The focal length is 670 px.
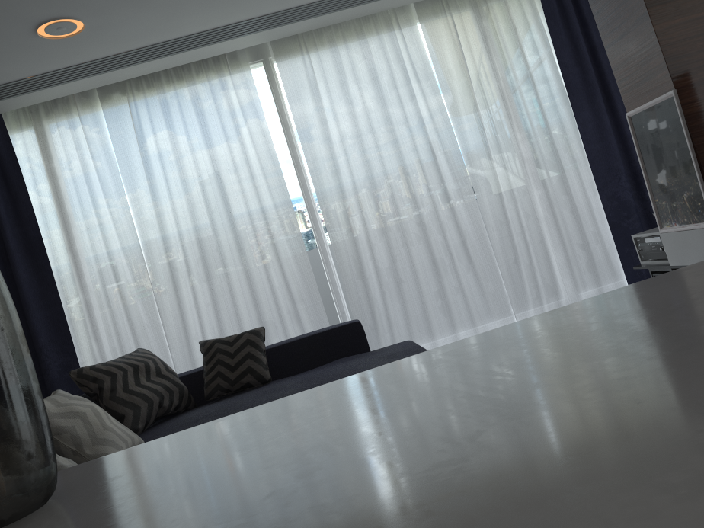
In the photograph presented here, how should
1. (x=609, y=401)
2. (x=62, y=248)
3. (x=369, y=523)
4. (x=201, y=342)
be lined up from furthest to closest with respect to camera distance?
1. (x=62, y=248)
2. (x=201, y=342)
3. (x=609, y=401)
4. (x=369, y=523)

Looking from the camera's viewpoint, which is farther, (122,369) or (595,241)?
(595,241)

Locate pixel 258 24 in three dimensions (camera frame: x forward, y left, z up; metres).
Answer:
(4.37, 0.62, 1.59)

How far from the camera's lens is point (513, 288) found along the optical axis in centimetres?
492

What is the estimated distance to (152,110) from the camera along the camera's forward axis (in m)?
4.81

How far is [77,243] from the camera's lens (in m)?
4.73

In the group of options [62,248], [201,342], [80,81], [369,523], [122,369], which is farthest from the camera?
[62,248]

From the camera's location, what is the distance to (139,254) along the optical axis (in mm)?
4765

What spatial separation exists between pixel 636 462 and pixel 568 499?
3cm

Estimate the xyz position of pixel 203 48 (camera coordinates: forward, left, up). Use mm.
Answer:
(4511, 1018, 1477)

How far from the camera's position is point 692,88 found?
328 centimetres

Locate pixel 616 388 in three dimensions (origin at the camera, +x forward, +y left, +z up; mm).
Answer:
(370, -143, -67)

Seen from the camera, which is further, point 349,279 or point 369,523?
point 349,279

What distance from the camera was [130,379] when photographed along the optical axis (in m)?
3.78

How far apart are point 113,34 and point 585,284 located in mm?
3640

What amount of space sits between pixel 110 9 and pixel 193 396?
228 cm

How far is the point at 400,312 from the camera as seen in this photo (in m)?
4.85

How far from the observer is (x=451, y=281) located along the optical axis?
4.90 m

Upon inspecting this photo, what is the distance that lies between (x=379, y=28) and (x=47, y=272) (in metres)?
2.92

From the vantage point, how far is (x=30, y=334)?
469cm

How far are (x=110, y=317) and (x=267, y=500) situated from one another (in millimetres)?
4673

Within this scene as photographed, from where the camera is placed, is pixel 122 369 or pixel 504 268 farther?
pixel 504 268

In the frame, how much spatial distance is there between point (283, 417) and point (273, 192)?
4338 mm
